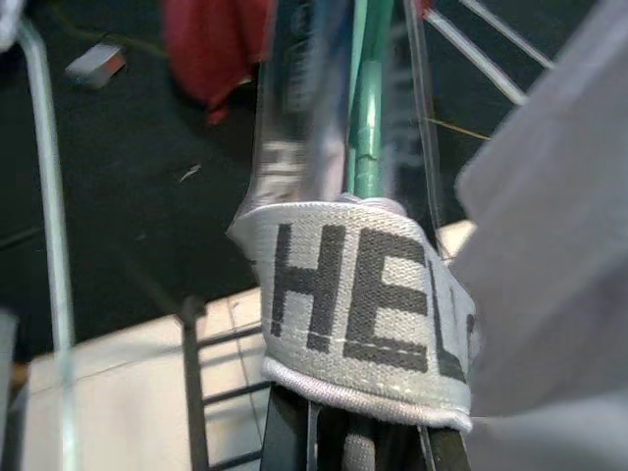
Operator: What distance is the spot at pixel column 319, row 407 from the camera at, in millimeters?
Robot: 67 mm, roughly.
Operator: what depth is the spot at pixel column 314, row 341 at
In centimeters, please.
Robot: The depth is 6.7 cm.
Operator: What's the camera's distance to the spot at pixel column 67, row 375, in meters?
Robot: Around 0.873 m.
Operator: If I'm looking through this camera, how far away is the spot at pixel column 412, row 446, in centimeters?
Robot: Roughly 6.8 cm from the viewpoint.
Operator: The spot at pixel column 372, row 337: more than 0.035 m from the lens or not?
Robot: yes
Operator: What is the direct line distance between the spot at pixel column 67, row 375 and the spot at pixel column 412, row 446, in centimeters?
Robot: approx 102.4 cm
